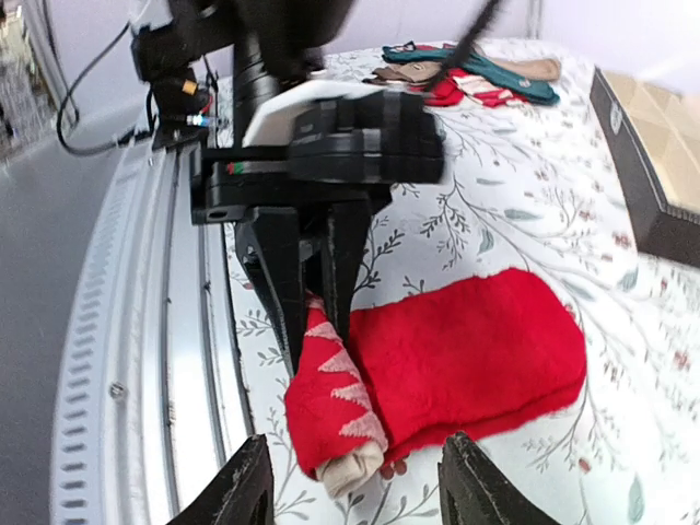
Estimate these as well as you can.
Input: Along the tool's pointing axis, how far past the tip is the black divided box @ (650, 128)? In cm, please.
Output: 24.8 cm
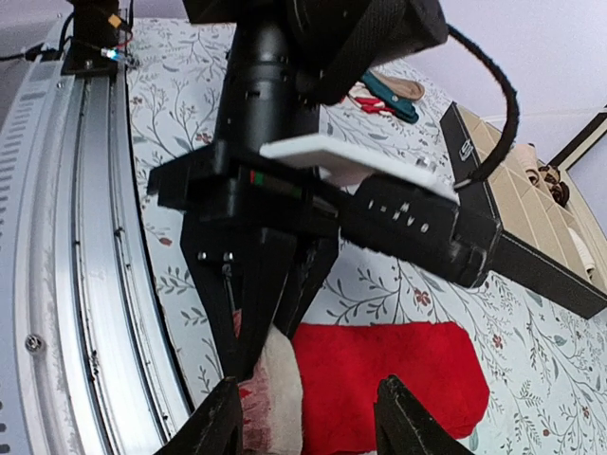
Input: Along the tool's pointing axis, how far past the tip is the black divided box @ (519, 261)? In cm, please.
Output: 17.4 cm
